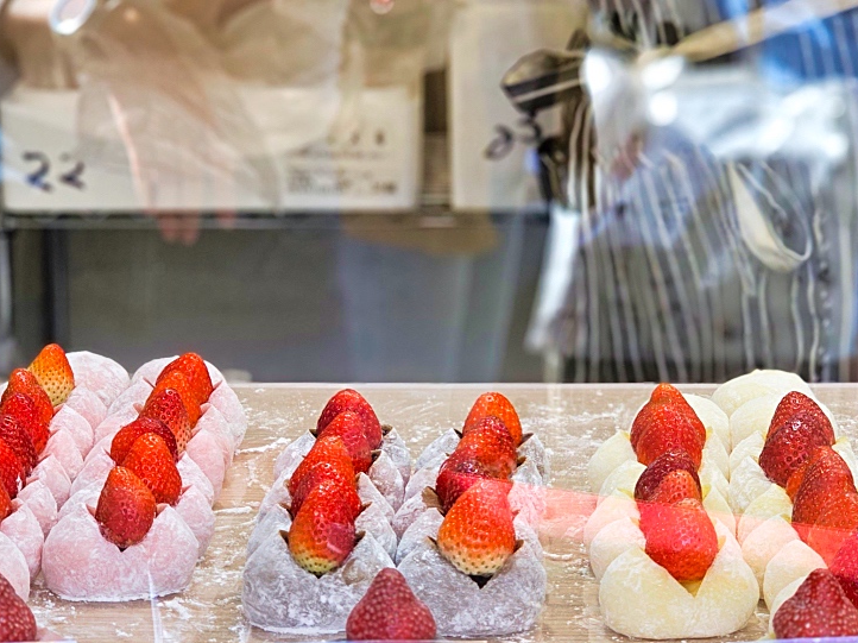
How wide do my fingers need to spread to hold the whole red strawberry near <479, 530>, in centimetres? 3.4 cm.
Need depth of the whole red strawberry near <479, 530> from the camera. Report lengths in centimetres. 90.2 cm.
